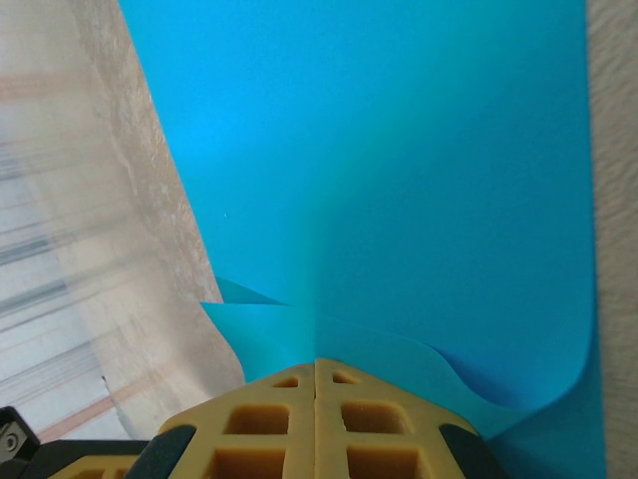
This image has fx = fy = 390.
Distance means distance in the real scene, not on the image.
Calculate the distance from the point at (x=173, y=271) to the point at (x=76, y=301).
Measured in 3D, the distance from the point at (x=173, y=271) to the point at (x=76, y=301) is 50.6 centimeters.
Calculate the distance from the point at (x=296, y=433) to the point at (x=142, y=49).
Measured in 3D, the distance from the point at (x=296, y=433) to the point at (x=142, y=49) is 10.3 centimeters.
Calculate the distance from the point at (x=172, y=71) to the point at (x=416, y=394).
Measured in 3D, the distance from the point at (x=172, y=71) to the point at (x=416, y=394) is 9.2 centimeters.
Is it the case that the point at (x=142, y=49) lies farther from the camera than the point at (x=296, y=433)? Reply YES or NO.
YES
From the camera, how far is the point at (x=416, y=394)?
Along the camera's viewing axis, the point at (x=416, y=394) is 7.3 centimeters out.
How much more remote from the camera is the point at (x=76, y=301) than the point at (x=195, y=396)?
Seen from the camera, the point at (x=76, y=301) lies further off than the point at (x=195, y=396) by about 36.0 centimeters.
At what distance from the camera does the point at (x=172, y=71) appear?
The camera sees the point at (x=172, y=71) at a depth of 9.7 centimeters.
